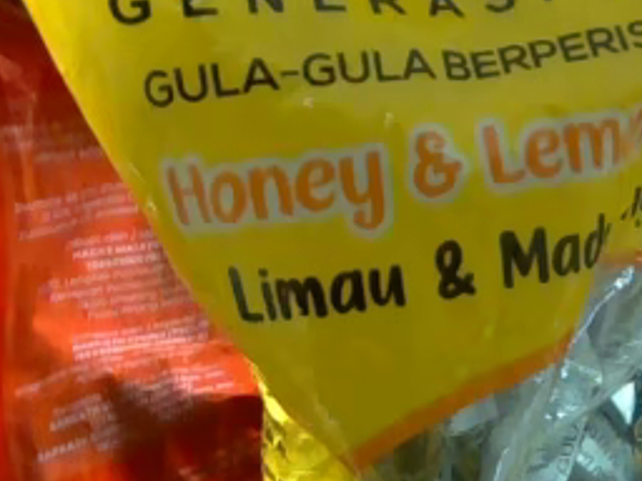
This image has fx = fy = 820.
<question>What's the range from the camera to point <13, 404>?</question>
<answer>138 millimetres</answer>
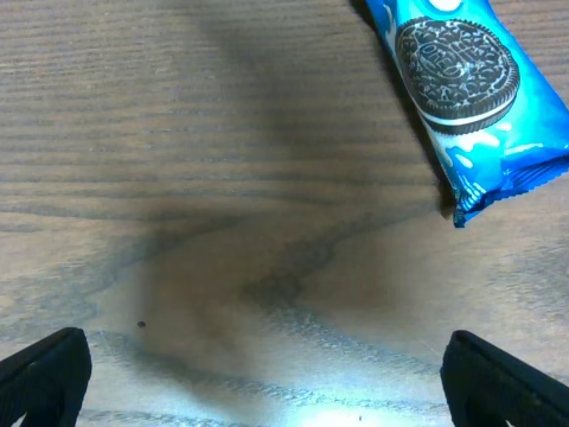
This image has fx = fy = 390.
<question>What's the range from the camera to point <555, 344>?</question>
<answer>159 millimetres</answer>
